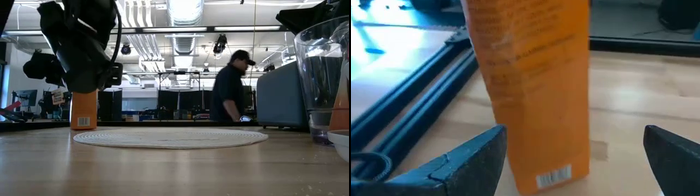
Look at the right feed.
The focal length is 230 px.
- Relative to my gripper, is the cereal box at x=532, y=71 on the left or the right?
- left
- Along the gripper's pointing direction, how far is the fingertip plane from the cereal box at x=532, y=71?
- 1.0 inches
